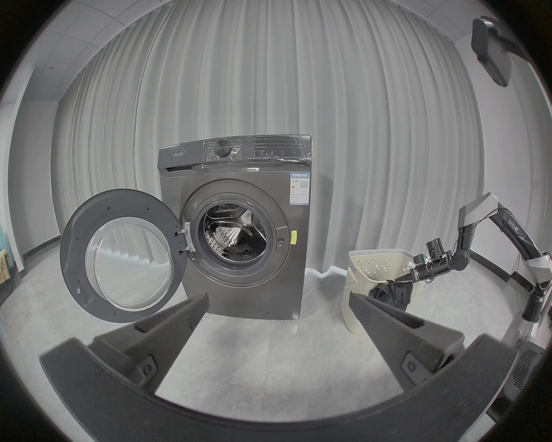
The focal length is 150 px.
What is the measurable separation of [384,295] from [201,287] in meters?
0.785

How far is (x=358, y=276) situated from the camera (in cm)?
55.4

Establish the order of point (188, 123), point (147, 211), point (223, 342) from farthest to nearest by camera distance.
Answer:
1. point (188, 123)
2. point (223, 342)
3. point (147, 211)

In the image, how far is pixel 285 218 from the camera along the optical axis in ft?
1.752

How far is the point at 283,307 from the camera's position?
2.163 feet

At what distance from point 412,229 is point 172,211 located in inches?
62.14

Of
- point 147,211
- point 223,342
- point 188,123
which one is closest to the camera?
point 147,211

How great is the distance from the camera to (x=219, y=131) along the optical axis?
883 millimetres

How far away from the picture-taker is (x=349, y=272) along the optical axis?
0.630 meters

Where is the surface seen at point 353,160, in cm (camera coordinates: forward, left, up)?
(86.9, -50.7, 39.1)

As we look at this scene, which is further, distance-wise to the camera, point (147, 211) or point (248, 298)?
point (248, 298)

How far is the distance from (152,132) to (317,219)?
1343mm

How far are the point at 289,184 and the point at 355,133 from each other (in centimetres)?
71.7

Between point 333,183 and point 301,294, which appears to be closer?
point 301,294

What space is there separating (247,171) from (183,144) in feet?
0.908

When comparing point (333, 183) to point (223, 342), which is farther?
point (333, 183)

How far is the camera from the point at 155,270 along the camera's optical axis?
101.4 cm

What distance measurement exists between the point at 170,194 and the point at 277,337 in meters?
0.795

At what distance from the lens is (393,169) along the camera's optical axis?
818mm

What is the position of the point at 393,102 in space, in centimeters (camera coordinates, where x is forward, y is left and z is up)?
(67.8, -80.3, 80.5)

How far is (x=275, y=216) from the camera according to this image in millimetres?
538

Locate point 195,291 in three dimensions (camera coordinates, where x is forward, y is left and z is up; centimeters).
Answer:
(65.2, 40.1, -35.5)

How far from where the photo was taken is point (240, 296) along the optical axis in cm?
64.3
